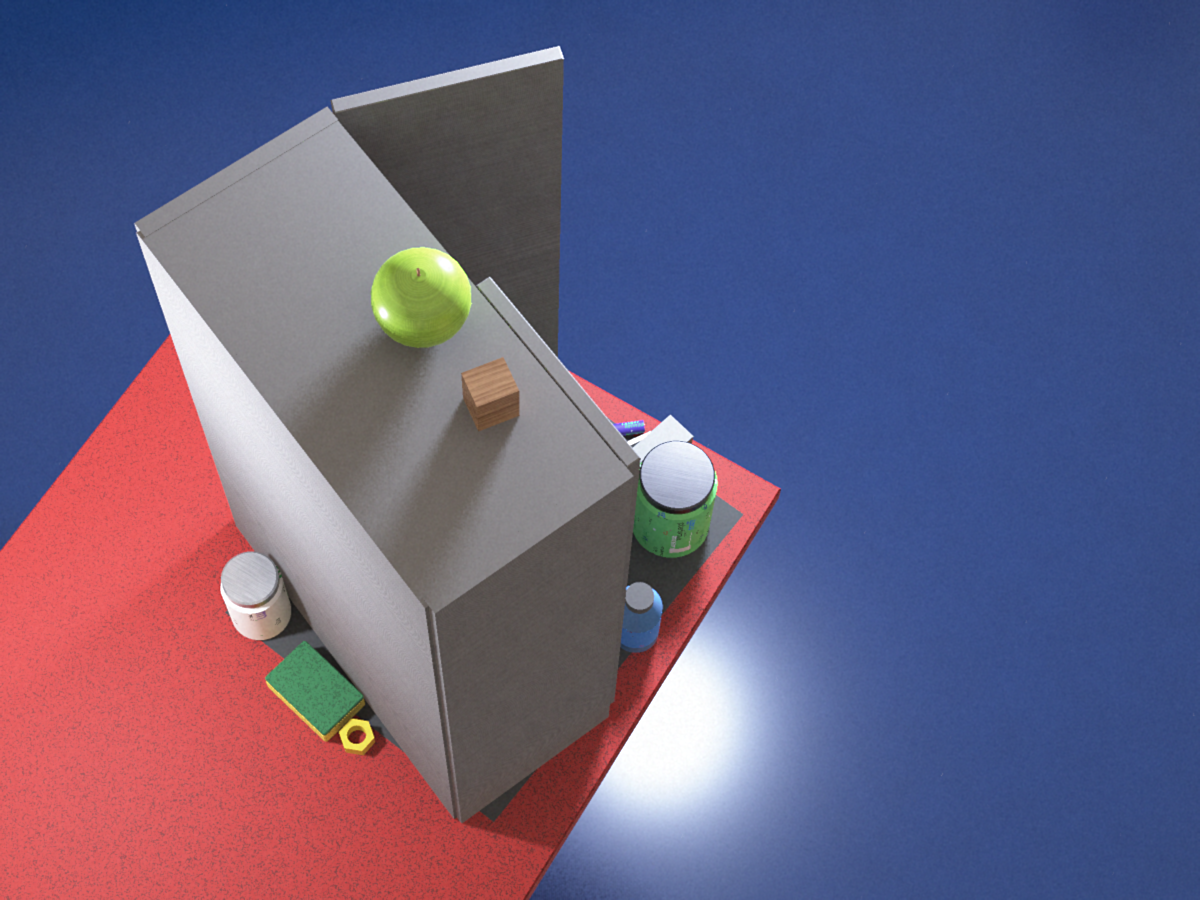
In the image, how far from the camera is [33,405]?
326.3 cm

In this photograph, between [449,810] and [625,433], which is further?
[625,433]

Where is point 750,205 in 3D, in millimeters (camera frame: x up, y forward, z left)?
(394, 3442, -242)

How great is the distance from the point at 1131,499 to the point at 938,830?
609mm

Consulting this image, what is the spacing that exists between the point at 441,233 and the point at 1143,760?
5.066 feet

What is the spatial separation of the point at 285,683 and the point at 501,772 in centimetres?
25.9

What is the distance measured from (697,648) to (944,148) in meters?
0.961

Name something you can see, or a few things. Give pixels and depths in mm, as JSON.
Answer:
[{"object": "jar", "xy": [255, 595], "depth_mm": 2189}, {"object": "nut", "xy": [353, 727], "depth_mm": 2237}]

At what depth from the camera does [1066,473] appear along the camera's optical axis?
10.708 feet

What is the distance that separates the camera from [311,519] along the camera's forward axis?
185.1 cm

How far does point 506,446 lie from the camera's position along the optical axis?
1685 millimetres

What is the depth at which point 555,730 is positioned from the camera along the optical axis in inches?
84.94

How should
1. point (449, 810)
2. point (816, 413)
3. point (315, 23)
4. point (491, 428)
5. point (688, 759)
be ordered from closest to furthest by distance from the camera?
1. point (491, 428)
2. point (449, 810)
3. point (688, 759)
4. point (816, 413)
5. point (315, 23)

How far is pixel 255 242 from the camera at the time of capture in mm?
1754

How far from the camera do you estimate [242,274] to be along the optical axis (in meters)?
1.742

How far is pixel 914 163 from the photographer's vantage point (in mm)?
3483

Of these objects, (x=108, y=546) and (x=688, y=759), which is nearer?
(x=108, y=546)

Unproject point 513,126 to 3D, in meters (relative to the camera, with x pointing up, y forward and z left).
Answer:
(0.289, 1.909, 0.077)
